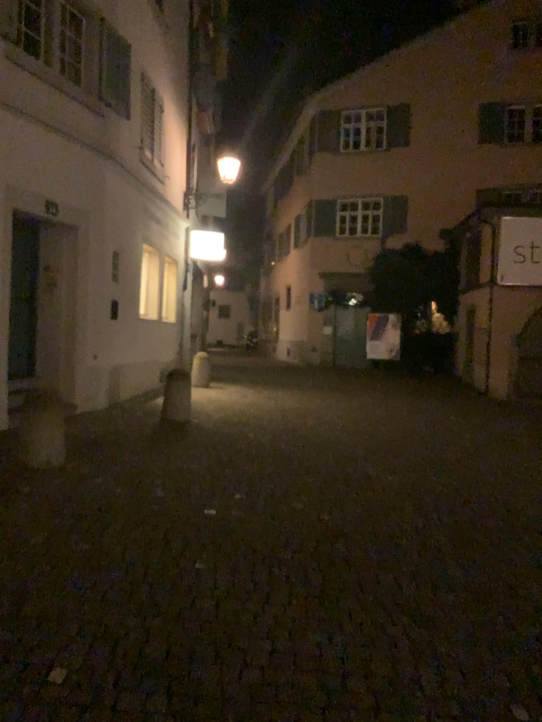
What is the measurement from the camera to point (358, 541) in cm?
408

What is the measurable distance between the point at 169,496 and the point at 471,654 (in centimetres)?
252

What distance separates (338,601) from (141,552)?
1.19 meters

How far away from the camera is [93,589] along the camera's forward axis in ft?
10.2

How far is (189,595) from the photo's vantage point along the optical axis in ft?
10.3

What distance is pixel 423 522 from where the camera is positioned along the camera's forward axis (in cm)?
455

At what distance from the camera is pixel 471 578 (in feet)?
11.9

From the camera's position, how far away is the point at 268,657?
263 centimetres

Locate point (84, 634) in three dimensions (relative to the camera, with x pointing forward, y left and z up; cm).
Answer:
(269, 82, -124)

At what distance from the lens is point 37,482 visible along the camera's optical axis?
4680 mm

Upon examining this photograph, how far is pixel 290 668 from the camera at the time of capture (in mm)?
2564

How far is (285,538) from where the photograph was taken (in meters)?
4.02

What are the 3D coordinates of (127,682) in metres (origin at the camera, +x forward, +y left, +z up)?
(2.39, 0.56, -1.29)

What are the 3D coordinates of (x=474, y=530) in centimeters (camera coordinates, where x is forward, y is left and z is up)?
(443, -149, -129)
